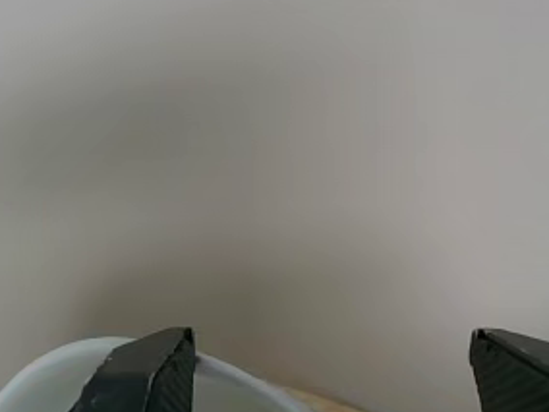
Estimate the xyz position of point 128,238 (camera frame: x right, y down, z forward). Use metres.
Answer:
(-0.040, 0.009, 0.210)

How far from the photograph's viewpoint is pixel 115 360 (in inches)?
3.14

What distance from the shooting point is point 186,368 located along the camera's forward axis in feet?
0.31

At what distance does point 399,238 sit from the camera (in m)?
0.19

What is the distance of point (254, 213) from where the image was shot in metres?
0.20

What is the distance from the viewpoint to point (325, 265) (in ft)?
0.62

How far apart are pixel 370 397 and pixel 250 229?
53mm

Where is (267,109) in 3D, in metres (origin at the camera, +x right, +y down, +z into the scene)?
(-0.002, -0.025, 0.203)

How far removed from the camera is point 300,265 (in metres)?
0.19

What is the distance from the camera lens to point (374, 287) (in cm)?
18.5

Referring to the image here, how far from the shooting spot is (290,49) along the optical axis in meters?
0.20

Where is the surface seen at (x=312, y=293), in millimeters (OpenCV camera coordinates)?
(9, 22, 189)

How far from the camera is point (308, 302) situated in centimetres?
18.9

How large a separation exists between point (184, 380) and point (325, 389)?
95 millimetres
